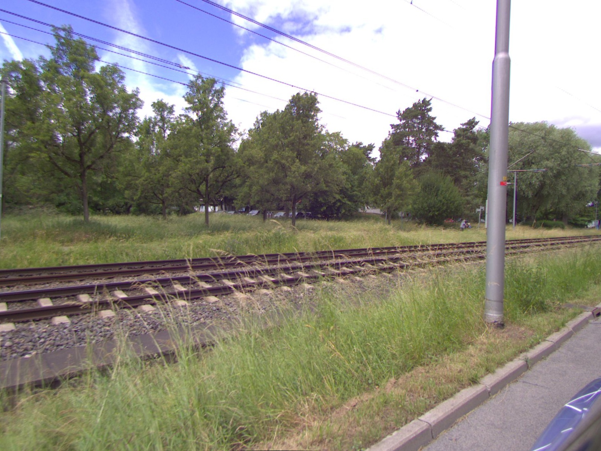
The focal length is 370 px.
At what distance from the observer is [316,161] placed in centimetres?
2675

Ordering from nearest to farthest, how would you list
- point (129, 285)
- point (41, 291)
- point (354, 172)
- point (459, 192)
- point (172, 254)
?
point (41, 291) < point (129, 285) < point (172, 254) < point (459, 192) < point (354, 172)

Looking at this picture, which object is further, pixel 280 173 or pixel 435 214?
pixel 435 214

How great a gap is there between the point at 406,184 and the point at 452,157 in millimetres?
15035

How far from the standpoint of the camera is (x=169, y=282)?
26.5 feet

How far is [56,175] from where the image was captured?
1759cm

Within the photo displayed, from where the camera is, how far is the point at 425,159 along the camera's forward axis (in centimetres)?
5629

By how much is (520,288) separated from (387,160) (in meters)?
32.9

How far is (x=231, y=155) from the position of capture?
22205mm

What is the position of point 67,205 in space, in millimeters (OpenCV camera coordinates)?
(-27032, -2287, 41673)

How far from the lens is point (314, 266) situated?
11231 millimetres

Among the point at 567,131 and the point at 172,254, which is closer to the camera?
the point at 172,254

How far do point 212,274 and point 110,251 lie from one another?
23.8 feet

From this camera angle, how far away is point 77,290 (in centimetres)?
684

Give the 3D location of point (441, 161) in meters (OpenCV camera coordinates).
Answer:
(17.92, -7.86, 48.52)

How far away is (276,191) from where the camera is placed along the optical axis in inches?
1024

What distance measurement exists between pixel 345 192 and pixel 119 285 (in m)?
44.2

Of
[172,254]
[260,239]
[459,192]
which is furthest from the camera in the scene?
[459,192]

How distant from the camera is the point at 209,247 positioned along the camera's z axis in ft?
54.5

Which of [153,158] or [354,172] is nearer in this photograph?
[153,158]

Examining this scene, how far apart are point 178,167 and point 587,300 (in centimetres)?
1900

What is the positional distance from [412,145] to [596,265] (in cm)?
4703

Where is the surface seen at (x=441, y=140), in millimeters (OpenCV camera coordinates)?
(17117, -9954, 46343)
